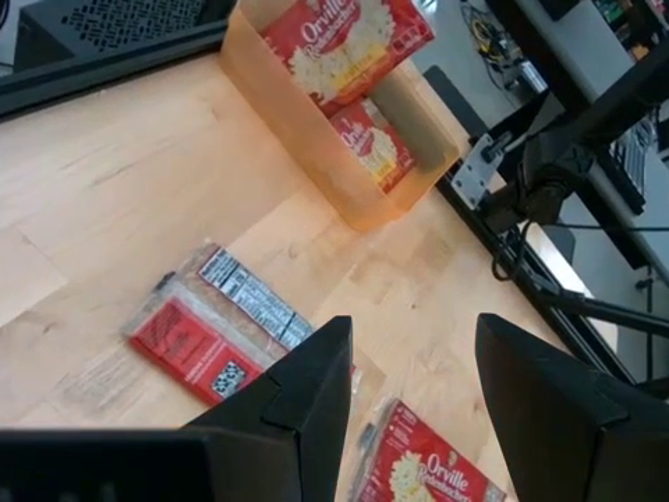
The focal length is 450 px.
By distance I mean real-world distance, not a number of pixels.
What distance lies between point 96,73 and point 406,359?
364 millimetres

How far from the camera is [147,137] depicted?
383mm

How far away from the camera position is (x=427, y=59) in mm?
2629

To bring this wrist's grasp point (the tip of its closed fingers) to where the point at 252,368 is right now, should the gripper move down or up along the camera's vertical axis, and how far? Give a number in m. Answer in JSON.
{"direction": "down", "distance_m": 0.066}

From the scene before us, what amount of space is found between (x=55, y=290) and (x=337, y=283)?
227 mm

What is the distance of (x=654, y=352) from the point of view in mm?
2916

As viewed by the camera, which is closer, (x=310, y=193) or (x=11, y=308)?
(x=11, y=308)

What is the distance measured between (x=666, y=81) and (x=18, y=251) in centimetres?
57.2

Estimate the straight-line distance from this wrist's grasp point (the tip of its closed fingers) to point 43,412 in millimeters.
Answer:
258

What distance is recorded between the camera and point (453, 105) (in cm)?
250.7

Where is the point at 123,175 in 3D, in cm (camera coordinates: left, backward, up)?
(15.9, -35.8, 5.8)

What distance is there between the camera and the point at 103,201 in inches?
13.44

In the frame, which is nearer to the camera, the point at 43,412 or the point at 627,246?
the point at 43,412

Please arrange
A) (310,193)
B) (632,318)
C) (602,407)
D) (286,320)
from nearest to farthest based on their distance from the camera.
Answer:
(602,407), (286,320), (310,193), (632,318)

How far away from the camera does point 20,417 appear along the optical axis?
0.264 m

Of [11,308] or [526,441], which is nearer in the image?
[526,441]

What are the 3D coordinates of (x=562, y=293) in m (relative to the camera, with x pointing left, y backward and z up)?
(-0.324, -0.613, -0.060)

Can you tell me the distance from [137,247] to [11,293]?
0.260 feet

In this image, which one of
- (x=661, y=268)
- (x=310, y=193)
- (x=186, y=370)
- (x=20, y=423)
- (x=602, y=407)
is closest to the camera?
(x=602, y=407)

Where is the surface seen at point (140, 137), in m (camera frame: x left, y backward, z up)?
(0.156, -0.380, 0.092)

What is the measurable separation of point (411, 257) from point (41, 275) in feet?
1.154

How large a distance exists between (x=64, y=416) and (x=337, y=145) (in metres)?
0.299

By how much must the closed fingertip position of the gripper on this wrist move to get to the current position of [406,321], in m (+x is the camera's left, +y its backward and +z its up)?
(-0.057, -0.363, -0.054)

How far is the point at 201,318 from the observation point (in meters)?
0.330

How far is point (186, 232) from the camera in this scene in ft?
1.211

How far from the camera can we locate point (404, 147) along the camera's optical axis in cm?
57.4

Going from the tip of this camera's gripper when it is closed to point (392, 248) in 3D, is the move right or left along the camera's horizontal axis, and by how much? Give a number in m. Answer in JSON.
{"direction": "right", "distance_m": 0.046}
